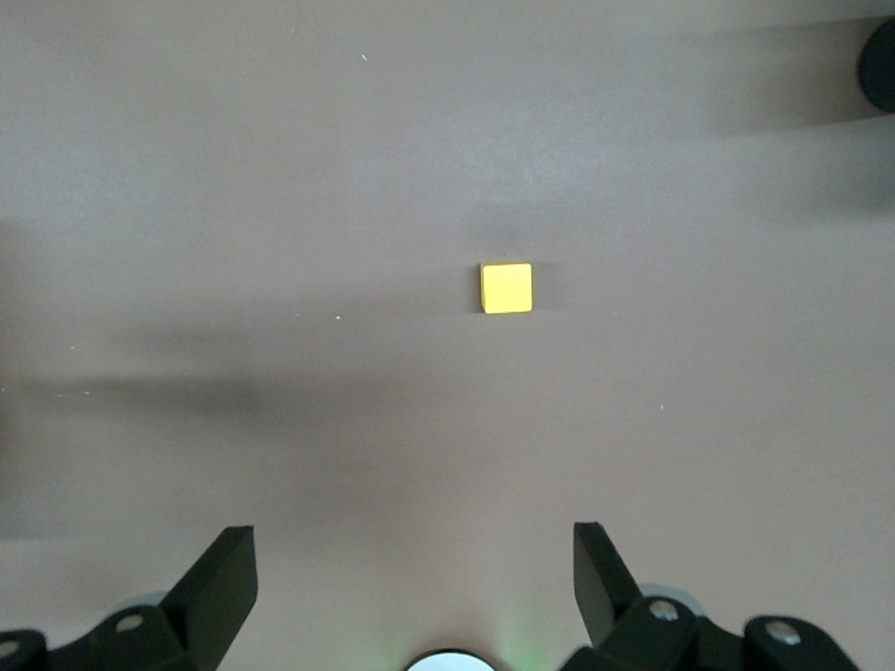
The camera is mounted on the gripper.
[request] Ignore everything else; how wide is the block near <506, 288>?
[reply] Approximately 55mm
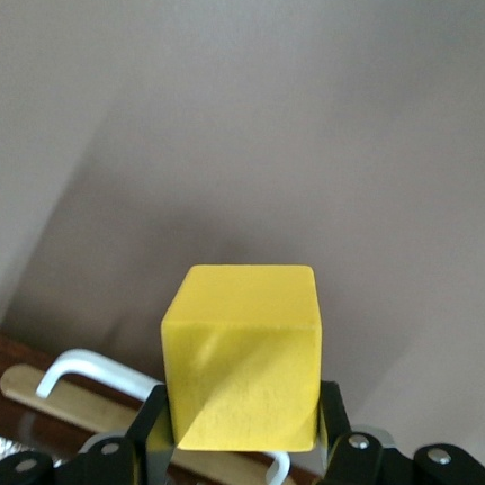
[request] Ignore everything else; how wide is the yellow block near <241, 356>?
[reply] Approximately 48mm
